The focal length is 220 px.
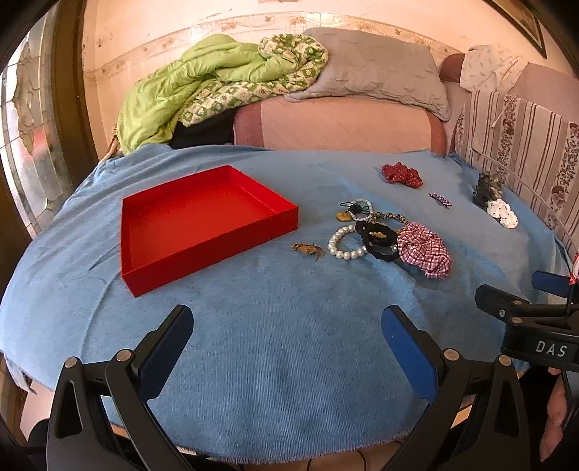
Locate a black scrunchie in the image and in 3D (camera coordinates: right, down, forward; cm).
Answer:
(378,239), at (11.5, -0.3, 26.7)

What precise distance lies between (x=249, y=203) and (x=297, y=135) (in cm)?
41.7

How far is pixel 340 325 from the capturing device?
188mm

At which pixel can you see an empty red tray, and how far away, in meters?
(203,221), 0.327 meters

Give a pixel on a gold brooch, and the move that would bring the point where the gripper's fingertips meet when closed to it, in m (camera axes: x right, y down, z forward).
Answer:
(308, 249), offset (0.024, -0.026, 0.140)

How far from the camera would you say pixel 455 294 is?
0.659 feet

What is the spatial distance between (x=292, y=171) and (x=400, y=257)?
0.328 meters

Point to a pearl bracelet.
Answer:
(344, 246)

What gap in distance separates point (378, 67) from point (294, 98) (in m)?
0.349

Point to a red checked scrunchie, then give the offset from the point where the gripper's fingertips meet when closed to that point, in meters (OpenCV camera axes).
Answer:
[427,250], offset (0.160, -0.025, 0.090)

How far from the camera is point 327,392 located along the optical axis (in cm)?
14.2

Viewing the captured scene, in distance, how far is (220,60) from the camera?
1.780ft

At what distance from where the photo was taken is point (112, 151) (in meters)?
0.629

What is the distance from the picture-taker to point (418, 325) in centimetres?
17.2

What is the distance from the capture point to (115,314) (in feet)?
0.603

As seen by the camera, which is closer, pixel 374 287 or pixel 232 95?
pixel 374 287

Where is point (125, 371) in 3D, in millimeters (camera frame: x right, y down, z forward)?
(-56, 45, 51)

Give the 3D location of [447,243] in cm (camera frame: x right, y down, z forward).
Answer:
(23.4, 0.2, 26.8)

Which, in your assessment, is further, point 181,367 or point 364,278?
point 364,278

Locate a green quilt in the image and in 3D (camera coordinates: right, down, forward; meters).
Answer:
[210, 87], at (-0.280, -0.557, 0.624)

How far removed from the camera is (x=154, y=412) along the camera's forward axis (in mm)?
120

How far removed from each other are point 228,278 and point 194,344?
0.085m

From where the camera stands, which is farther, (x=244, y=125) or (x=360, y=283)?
(x=244, y=125)
